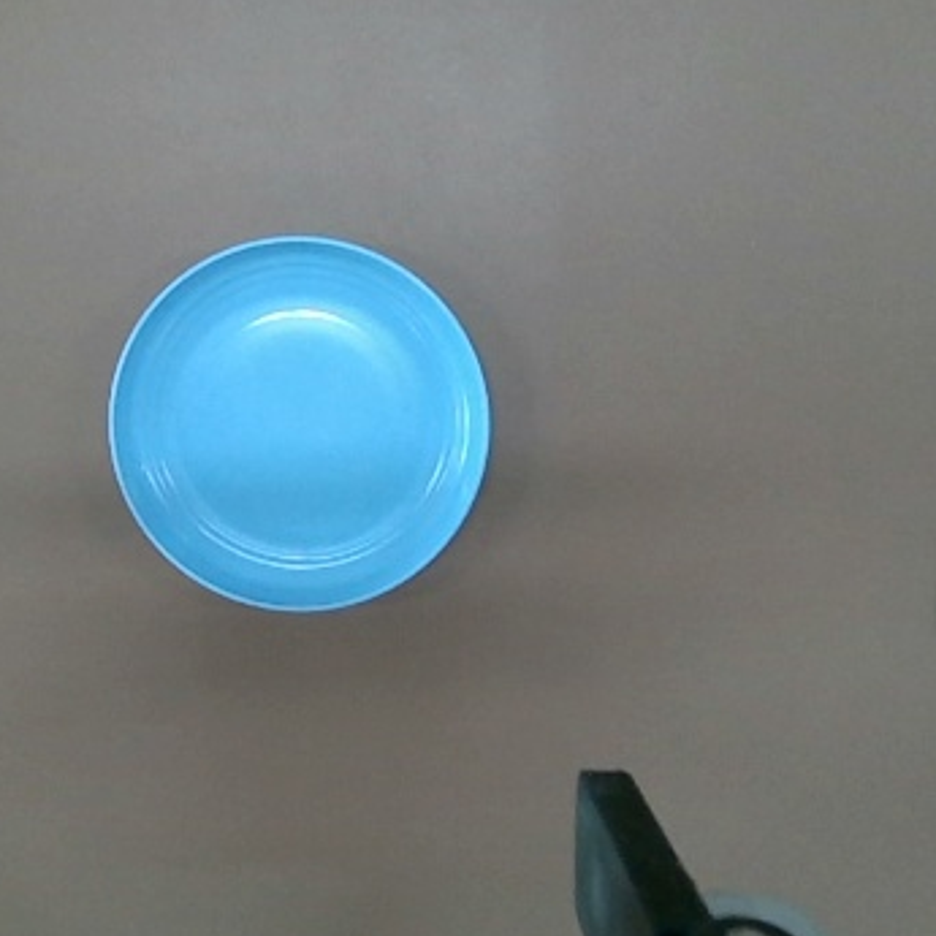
Check whether the blue plate measures more than 8.9 cm from side to side. Yes or no?
yes
